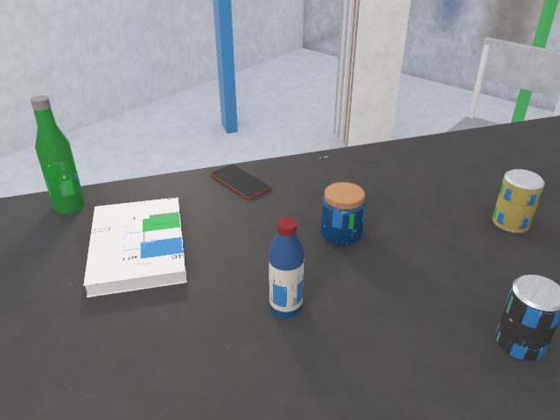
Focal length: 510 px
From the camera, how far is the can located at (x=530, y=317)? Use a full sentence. The z-distance from the camera to the can located at (x=530, y=317) is 68.0 centimeters.
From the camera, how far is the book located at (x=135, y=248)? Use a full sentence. The z-distance from the camera to the book located at (x=135, y=248) is 91.0 centimeters.
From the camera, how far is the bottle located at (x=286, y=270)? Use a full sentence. The z-distance from the camera to the bottle located at (x=286, y=270) is 74.7 centimeters.
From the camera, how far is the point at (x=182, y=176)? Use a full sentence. The z-distance from the camera to the point at (x=182, y=176) is 116.9 centimeters.
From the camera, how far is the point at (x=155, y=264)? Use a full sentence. The z-distance from the camera to the point at (x=155, y=264) is 87.3 centimeters.
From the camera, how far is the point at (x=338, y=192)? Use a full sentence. The z-distance from the camera to the point at (x=338, y=192) is 92.9 centimeters.
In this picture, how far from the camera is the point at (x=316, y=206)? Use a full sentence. Along the camera's viewing axis, the point at (x=316, y=206) is 106.5 centimeters out.
